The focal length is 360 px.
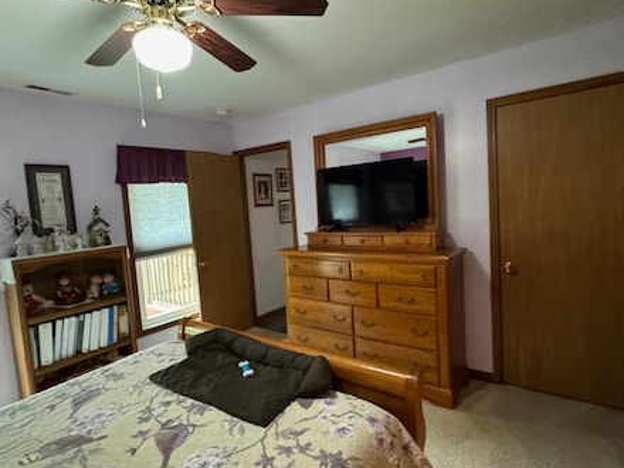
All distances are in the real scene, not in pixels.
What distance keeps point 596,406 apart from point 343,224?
6.77 feet

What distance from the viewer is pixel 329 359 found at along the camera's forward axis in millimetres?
1487

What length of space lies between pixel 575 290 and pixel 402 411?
1682 mm

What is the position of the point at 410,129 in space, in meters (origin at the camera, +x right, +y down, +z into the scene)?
(0.75, -0.80, 2.75)

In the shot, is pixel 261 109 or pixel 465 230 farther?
pixel 261 109

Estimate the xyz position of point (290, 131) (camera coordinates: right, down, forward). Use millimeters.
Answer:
(-220, -1025, 3553)

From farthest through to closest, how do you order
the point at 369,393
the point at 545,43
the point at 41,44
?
the point at 545,43 > the point at 41,44 > the point at 369,393

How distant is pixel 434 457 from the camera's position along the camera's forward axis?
195cm

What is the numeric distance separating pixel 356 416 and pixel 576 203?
1.98 m

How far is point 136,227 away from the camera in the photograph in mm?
3259

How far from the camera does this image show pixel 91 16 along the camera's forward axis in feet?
5.45

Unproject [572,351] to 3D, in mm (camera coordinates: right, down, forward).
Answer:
(1685, 756, 2352)

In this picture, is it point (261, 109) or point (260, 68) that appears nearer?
point (260, 68)

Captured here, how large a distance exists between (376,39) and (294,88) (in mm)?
962

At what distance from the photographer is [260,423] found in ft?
3.95

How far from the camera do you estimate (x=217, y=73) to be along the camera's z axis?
96.8 inches

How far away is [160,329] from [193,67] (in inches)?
91.2

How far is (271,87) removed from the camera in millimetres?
2824

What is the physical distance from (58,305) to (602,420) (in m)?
3.68

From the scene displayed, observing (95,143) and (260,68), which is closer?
(260,68)

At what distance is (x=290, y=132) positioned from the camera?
355cm

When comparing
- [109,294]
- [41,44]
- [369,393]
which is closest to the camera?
[369,393]

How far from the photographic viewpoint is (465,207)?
265 cm
